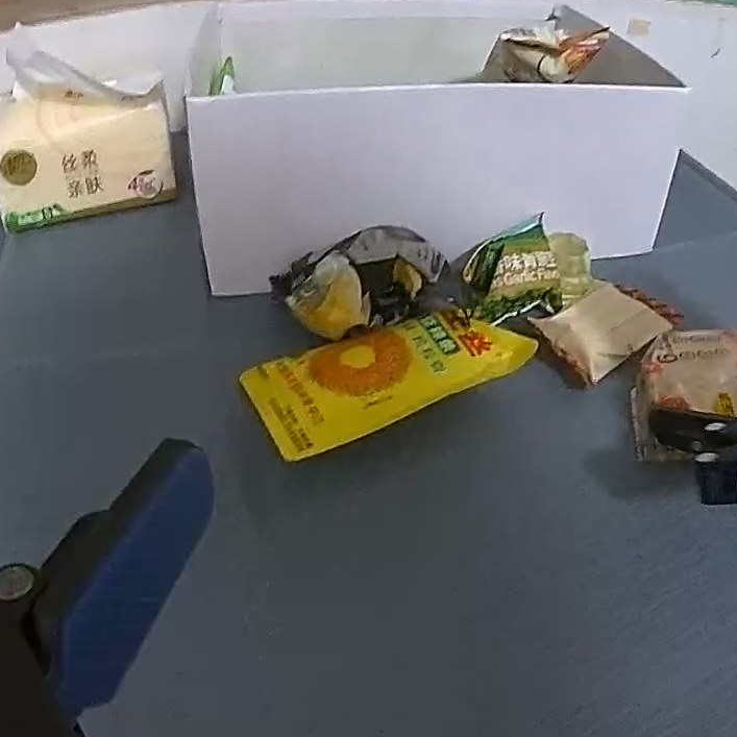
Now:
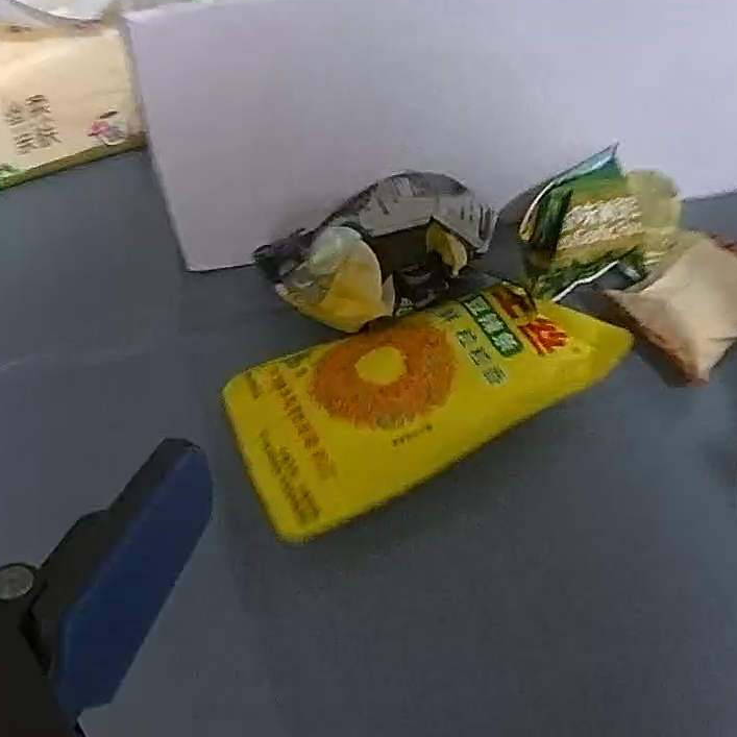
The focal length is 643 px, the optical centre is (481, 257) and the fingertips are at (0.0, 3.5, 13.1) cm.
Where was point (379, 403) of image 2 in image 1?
[356, 380]
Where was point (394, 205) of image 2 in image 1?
[372, 245]
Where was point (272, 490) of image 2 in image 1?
[279, 432]
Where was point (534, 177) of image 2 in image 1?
[477, 237]
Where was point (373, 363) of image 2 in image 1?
[352, 356]
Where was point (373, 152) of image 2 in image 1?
[358, 211]
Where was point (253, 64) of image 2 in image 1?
[274, 144]
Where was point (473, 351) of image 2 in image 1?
[424, 350]
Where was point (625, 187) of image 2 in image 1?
[546, 244]
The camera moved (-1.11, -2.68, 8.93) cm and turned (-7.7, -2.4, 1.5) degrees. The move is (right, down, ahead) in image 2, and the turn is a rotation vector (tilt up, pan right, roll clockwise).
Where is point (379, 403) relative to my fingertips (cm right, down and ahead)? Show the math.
Same point in image 1: (356, 380)
Lens distortion: small
With the camera's turn undone = (356, 380) rotated by (7.7, 2.4, -1.5) degrees = (388, 294)
Shift in y = 294 − 403 = -109 px
Pixels from centre = 294 − 257 = 37 px
Depth = (focal length × move down − pixels from centre × move ahead) / shift = (643 × (-2.68) − 37 × 8.93) / (-109) = (-1723.24 − 330.41) / (-109) = -2053.65 / (-109) = 18.8 cm
Right of the camera ≈ -3.1 cm
Down from the camera ≈ 4.4 cm
Offset = (right, down, depth) − fingertips = (-3.1, 4.4, 18.8) − (0.0, 3.5, 13.1) = (-3.1, 0.9, 5.7) cm
Would closing now pinch that exact spot? no
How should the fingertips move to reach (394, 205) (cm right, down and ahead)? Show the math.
Same point in image 1: (372, 245)
Lens distortion: small
With the camera's turn undone = (372, 245) rotated by (7.7, 2.4, -1.5) degrees = (397, 161)
Shift in y = 161 − 205 = -44 px
Pixels from centre = 161 − 257 = -96 px
Depth = (focal length × move down − pixels from centre × move ahead) / shift = (643 × (-2.68) − (-96) × 8.93) / (-44) = (-1723.24 − (-857.28)) / (-44) = -865.96 / (-44) = 19.7 cm
Right of the camera = (x − centre x) × depth / focal length = (394 − 481) × 19.7 / 643 = -2.7 cm
Down from the camera = (y − centre y) × depth / focal length = (205 − 257) × 19.7 / 643 = -1.6 cm
Offset = (right, down, depth) − fingertips = (-2.7, -1.6, 19.7) − (0.0, 3.5, 13.1) = (-2.7, -5.1, 6.6) cm
Would closing now pinch that exact spot? no
